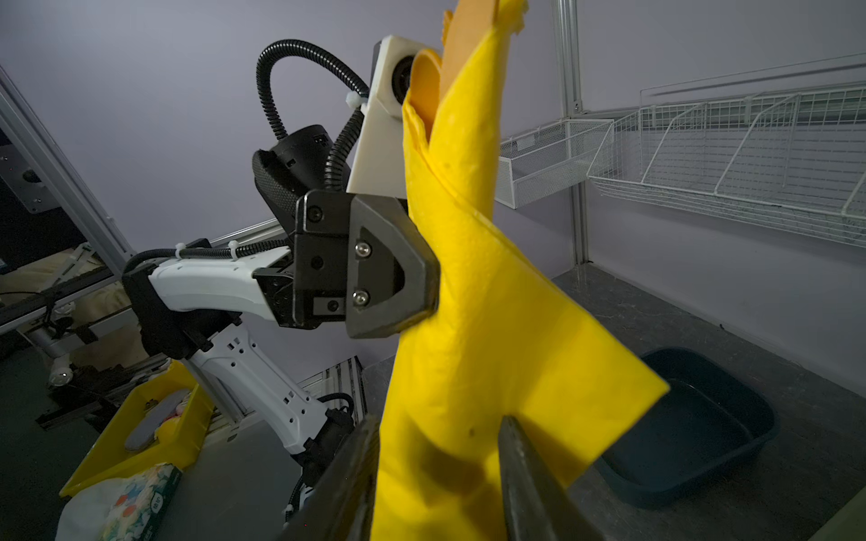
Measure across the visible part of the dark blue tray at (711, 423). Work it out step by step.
Actual span ≈ 23.8 cm
Edge pixels: (635, 505), (726, 371)
Span in pixels = √((726 − 635)² + (505 − 371)²) = 162 px
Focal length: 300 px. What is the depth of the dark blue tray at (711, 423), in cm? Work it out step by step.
Depth = focal length × actual span / span in pixels = 300 × 23.8 / 162 = 44.1 cm
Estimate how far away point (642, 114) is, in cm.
62.6
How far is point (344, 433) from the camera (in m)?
0.460
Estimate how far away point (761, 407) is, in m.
0.411
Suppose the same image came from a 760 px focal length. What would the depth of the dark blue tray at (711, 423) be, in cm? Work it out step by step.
Depth = focal length × actual span / span in pixels = 760 × 23.8 / 162 = 111.7 cm
